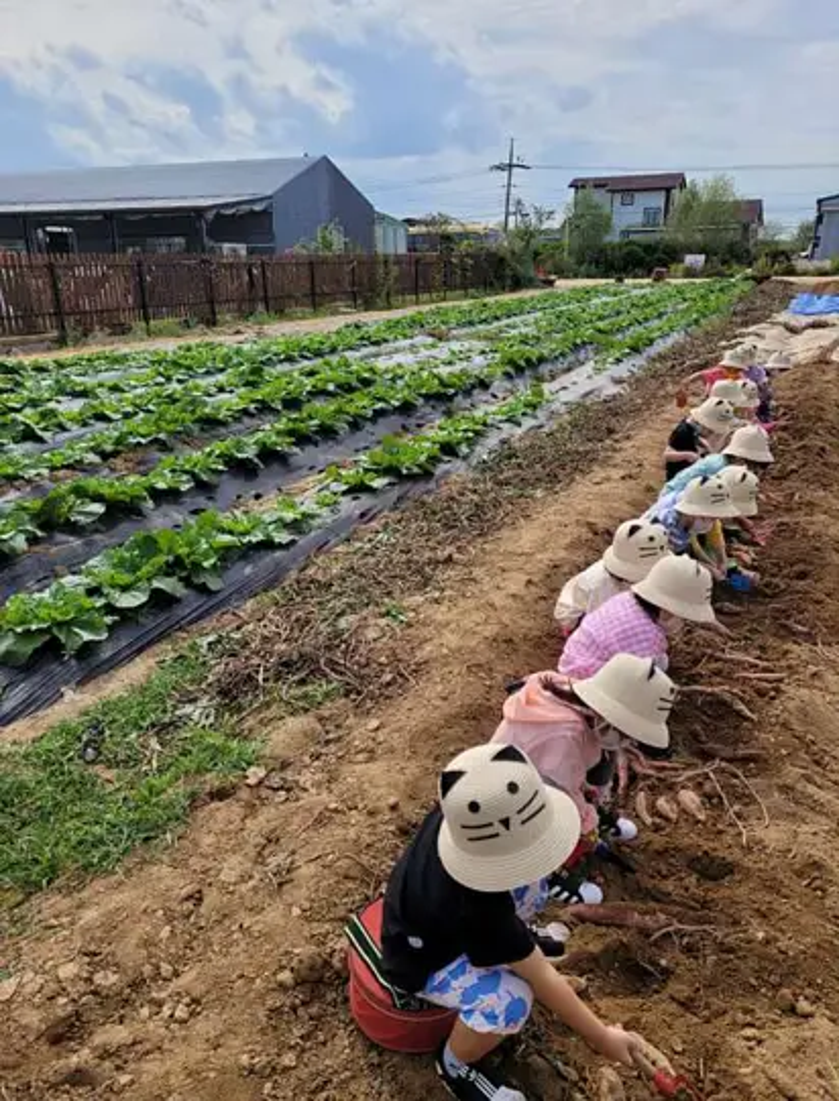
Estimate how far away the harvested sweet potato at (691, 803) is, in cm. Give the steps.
Edge pixels: (678, 790), (706, 819)
Actual size ≈ 16.8 cm
Size in the image = √((706 − 678)² + (819 − 790)²) = 40 px
Focal length ≈ 850 px
Depth = focal length × actual size / size in the image = 850 × 16.8 / 40 = 357.0 cm
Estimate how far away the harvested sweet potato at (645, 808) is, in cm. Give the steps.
Edge pixels: (638, 791), (647, 826)
Actual size ≈ 15.1 cm
Size in the image = √((647 − 638)² + (826 − 791)²) = 36 px
Depth = focal length × actual size / size in the image = 850 × 15.1 / 36 = 356.5 cm
